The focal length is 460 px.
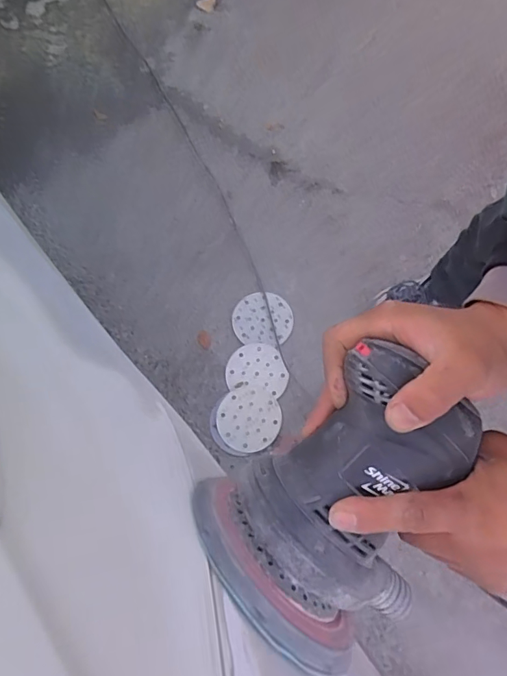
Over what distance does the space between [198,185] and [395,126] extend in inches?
23.71

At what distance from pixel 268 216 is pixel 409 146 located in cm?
46.8

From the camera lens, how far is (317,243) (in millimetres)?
1184

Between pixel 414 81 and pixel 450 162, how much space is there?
0.326 metres

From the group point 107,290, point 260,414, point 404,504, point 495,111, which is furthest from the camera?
point 495,111

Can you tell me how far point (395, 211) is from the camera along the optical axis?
3.974 feet

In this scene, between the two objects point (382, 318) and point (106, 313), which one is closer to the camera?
point (382, 318)

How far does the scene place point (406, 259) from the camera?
3.808 ft

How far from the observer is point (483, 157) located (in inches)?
48.93

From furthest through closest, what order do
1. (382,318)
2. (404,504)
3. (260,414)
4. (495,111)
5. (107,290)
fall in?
(495,111) → (107,290) → (260,414) → (382,318) → (404,504)

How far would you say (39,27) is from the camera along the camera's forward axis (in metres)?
1.392

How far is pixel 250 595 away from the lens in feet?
0.842

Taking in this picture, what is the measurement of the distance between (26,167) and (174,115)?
43.1 cm

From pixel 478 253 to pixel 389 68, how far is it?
0.987 metres

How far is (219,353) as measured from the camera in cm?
109.8

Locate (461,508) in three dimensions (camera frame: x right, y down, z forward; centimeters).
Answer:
(12.5, 10.2, 27.8)

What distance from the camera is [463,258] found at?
0.757 meters

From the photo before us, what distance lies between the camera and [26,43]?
54.15 inches

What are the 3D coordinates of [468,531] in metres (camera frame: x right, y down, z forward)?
(0.127, 0.114, 0.275)

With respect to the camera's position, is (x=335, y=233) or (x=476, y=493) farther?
(x=335, y=233)

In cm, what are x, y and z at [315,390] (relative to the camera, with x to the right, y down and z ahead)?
(14.2, 11.9, 105.6)

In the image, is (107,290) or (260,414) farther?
(107,290)

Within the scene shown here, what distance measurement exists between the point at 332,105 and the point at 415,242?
1.635 ft
